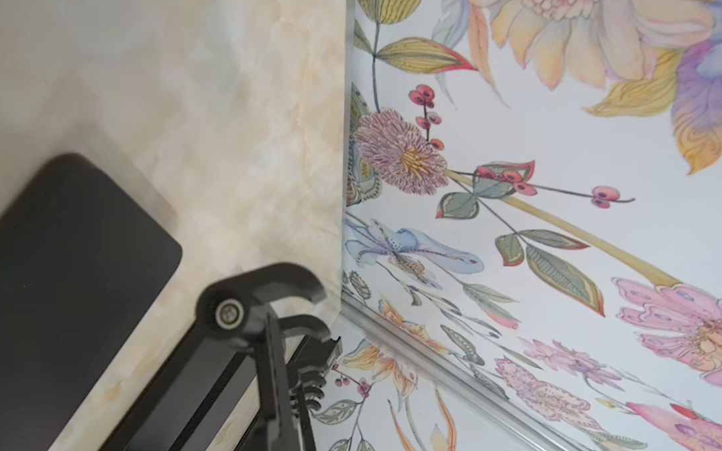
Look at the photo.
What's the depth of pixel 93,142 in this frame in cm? about 10.7cm
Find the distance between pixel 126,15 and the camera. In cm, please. about 9.9cm
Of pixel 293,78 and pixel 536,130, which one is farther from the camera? pixel 536,130
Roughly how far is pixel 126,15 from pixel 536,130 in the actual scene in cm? about 22.3cm
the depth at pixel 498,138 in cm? about 28.5cm
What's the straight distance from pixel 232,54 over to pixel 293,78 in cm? about 4.8cm
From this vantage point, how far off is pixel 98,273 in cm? about 12.5cm
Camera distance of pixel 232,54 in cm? about 14.4cm
